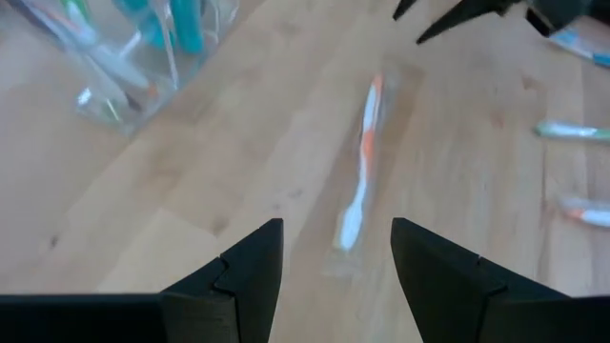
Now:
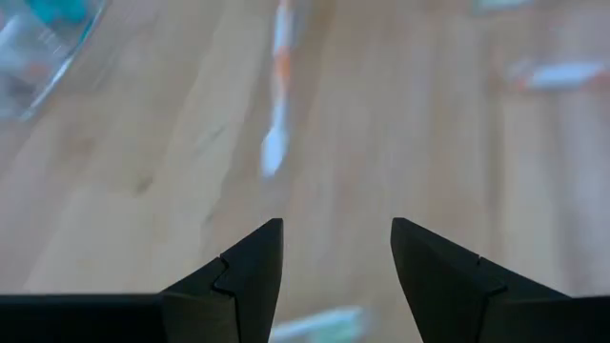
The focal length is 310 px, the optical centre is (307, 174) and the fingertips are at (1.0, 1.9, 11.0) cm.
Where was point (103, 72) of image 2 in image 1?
[204, 106]
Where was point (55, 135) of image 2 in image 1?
[148, 155]
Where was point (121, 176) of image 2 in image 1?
[200, 211]
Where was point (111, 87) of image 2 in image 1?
[209, 121]
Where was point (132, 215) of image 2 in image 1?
[203, 253]
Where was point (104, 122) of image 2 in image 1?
[195, 154]
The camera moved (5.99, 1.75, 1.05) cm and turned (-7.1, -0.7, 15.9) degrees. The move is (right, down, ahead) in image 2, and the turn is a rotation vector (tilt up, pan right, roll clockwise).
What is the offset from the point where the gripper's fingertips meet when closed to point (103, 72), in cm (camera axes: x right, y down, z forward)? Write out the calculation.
Match in image 1: (204, 106)
Lens distortion: small
Corrected for the turn = (204, 106) rotated by (7.1, 0.7, -15.9) degrees = (185, 97)
Shift in x = 185 - 103 = 82 px
Pixels from centre = 185 - 307 = -122 px
Depth = (focal length * move right - pixels from centre * move ahead) / shift = (310 * 5.99 - (-122) * 1.05) / 82 = (1856.9 - (-128.1)) / 82 = 1985 / 82 = 24.2 cm
Right of the camera ~ -16.1 cm
Down from the camera ~ -8.1 cm
From the fingertips = (right, down, depth) - fingertips = (-16.1, -8.1, 24.2) - (1.0, 1.9, 11.0) = (-17.1, -10.0, 13.2) cm
Would the fingertips close on that exact spot? no
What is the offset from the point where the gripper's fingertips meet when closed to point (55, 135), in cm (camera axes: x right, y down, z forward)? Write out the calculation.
Match in image 1: (148, 155)
Lens distortion: small
Corrected for the turn = (148, 155) rotated by (7.1, 0.7, -15.9) degrees = (147, 161)
Shift in x = 147 - 55 = 92 px
Pixels from centre = 147 - 307 = -160 px
Depth = (focal length * move right - pixels from centre * move ahead) / shift = (310 * 5.99 - (-160) * 1.05) / 92 = (1856.9 - (-168)) / 92 = 2024.9 / 92 = 22.0 cm
Right of the camera ~ -18.1 cm
Down from the camera ~ -2.8 cm
From the fingertips = (right, down, depth) - fingertips = (-18.1, -2.8, 22.0) - (1.0, 1.9, 11.0) = (-19.1, -4.7, 11.0) cm
Would the fingertips close on that exact spot? no
